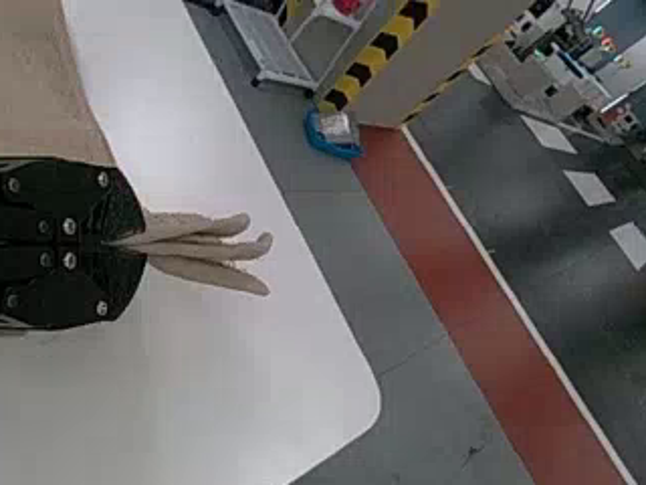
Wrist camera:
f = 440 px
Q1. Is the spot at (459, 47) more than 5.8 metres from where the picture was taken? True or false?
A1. false

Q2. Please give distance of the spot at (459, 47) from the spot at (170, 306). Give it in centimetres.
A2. Estimated: 258.7 centimetres.

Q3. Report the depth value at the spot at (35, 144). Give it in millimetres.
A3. Close to 310 millimetres.

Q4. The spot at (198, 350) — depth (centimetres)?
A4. I'd say 32.5 centimetres.

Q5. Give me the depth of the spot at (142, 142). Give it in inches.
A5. Roughly 15.6 inches.

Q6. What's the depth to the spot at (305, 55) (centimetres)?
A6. Roughly 245.9 centimetres.

